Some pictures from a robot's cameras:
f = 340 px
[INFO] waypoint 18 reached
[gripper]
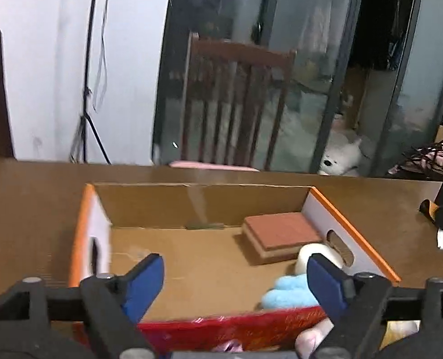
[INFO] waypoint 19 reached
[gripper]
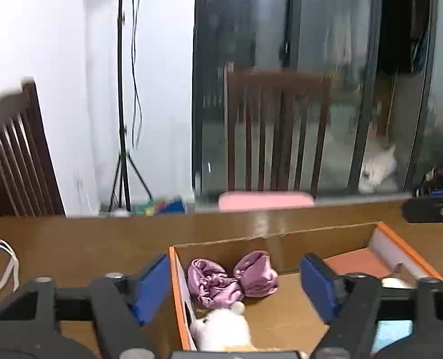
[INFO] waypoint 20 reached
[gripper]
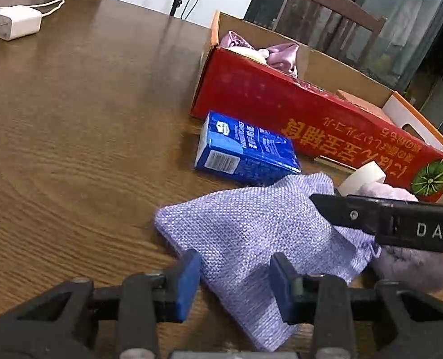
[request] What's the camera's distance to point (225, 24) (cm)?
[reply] 45.5
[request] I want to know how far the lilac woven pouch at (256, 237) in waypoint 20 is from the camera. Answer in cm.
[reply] 16.1
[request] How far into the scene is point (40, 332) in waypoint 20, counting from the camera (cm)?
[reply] 6.3
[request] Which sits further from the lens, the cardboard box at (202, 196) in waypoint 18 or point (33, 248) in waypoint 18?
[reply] cardboard box at (202, 196) in waypoint 18
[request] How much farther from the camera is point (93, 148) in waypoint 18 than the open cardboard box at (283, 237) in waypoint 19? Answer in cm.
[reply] 137.9
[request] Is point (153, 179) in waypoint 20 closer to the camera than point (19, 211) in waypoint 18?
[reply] Yes.
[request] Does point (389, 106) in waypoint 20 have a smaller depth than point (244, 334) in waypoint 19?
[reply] No.
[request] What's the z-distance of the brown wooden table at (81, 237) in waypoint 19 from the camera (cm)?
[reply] 56.3
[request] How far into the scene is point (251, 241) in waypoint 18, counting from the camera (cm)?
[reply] 45.1
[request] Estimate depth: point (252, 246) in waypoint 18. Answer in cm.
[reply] 46.6
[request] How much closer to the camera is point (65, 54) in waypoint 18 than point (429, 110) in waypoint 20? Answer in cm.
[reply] 102.9
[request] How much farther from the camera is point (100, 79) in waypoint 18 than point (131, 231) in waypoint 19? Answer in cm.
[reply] 114.2
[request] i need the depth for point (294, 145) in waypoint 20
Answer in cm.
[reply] 32.1
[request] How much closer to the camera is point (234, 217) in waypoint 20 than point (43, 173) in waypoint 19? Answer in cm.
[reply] 80.1
